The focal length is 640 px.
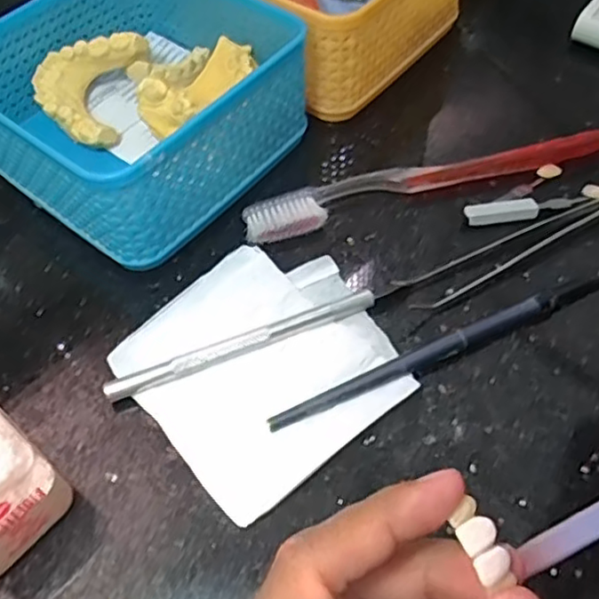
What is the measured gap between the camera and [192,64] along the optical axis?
336 millimetres

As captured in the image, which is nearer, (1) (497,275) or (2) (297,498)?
(2) (297,498)

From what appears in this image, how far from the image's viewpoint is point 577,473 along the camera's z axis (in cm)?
24.0

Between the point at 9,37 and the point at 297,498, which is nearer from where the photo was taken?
the point at 297,498

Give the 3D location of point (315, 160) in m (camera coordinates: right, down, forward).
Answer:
(0.009, -0.075, 0.343)

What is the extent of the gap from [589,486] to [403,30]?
9.25 inches

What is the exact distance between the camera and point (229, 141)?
28.2cm

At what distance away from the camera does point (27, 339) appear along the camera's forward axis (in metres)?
0.28

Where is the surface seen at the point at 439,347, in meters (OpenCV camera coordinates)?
(0.056, 0.019, 0.260)

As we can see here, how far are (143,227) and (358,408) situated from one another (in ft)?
0.38

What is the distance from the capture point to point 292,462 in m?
0.24

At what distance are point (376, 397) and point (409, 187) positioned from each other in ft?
0.37

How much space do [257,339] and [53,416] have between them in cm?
8.6

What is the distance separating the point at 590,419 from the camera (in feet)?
0.82

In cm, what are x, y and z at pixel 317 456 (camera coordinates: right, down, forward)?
(0.7, 5.7, 24.3)

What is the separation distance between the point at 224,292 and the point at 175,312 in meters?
0.02

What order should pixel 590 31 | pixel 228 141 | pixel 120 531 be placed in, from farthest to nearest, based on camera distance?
pixel 590 31
pixel 228 141
pixel 120 531

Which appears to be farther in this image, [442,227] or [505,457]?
[442,227]

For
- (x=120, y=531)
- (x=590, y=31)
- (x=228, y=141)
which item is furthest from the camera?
(x=590, y=31)

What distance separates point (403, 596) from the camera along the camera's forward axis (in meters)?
0.17

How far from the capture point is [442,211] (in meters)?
0.31

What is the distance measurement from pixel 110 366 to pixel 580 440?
0.602 feet

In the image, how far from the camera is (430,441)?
248mm
